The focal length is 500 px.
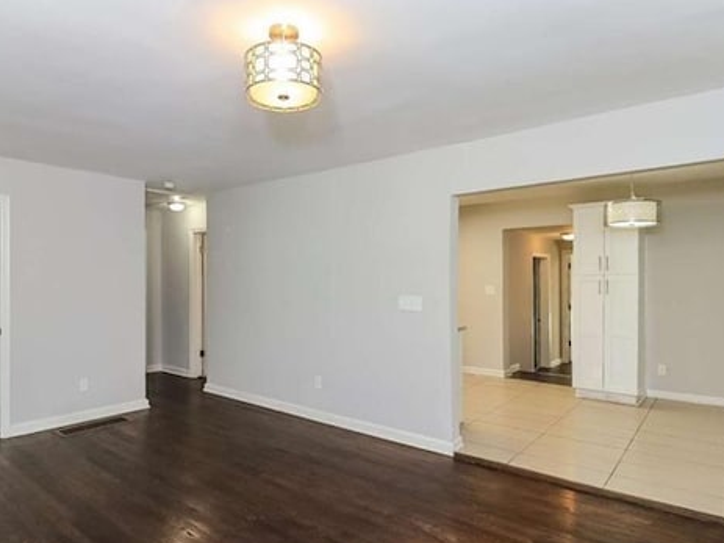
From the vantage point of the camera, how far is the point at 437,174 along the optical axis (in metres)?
4.28

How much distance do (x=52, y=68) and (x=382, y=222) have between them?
114 inches

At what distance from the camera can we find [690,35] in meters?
2.37

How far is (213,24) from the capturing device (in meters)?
2.05

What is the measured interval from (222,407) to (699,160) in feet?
15.6

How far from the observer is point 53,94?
2.76 metres

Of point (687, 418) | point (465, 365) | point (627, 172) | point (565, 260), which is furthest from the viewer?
point (565, 260)

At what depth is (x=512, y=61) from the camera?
2565 millimetres

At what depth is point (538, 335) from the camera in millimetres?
8545

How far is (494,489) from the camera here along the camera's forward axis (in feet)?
11.5

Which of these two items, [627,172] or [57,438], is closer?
[627,172]

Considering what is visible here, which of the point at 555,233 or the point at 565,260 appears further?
the point at 565,260

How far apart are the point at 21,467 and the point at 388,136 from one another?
12.4 ft

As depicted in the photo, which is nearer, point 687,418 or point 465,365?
point 687,418

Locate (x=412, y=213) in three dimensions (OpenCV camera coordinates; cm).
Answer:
(43, -51, 444)

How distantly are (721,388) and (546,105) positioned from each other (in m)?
4.40

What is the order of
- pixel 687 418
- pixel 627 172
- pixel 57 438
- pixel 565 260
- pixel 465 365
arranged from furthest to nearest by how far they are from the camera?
1. pixel 565 260
2. pixel 465 365
3. pixel 687 418
4. pixel 57 438
5. pixel 627 172

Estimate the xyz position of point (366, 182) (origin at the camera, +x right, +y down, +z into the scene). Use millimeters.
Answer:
(30, -843, 4725)

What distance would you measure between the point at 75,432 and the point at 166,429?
2.66 feet

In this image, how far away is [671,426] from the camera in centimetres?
493

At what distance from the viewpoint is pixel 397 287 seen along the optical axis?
453 cm

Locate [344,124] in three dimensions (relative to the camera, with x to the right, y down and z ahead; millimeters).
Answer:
(-131, -1033, 3496)

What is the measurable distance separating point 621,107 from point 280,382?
3.99m
